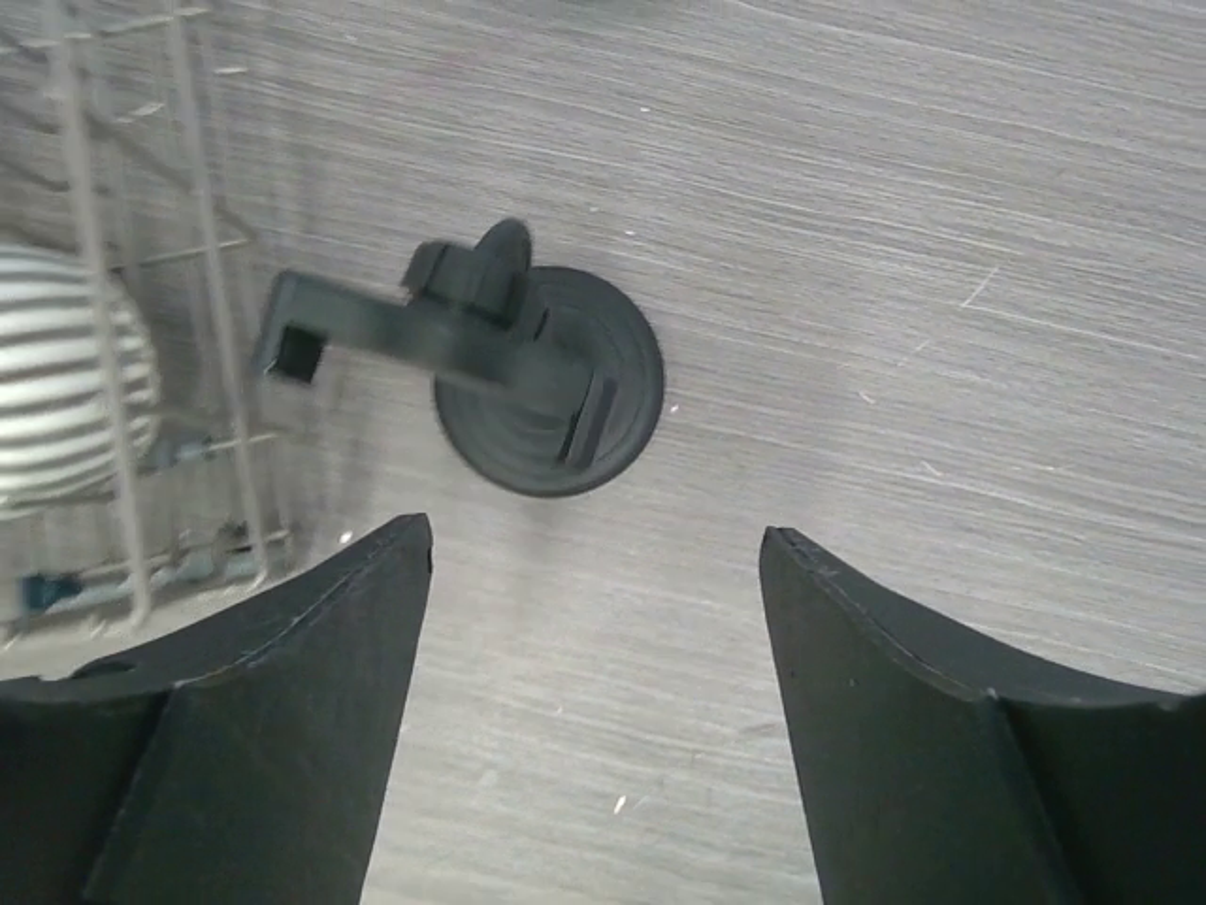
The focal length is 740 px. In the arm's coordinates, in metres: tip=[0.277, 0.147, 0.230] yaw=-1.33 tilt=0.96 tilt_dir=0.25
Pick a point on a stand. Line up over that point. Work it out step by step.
Stand: pixel (492, 321)
Where the gripper would land: (609, 527)
Error right in the image ≈ -0.022 m
Error up in the image ≈ 0.048 m
Image right, in the arm's axes = (cos(yaw), sin(yaw)) = (cos(-1.33), sin(-1.33)) = (0.238, -0.971)
Image up, in the arm's axes = (-sin(yaw), cos(yaw)) = (0.971, 0.238)
Move = error right × image right + error up × image up = -0.022 × (0.238, -0.971) + 0.048 × (0.971, 0.238) = (0.041, 0.033) m
New position = tip + move = (0.277, 0.147) + (0.041, 0.033) = (0.318, 0.180) m
Length of the move = √(0.041² + 0.033²) = 0.053 m
Already lined up (within 0.02 m)? 0.053 ≥ 0.02, so no
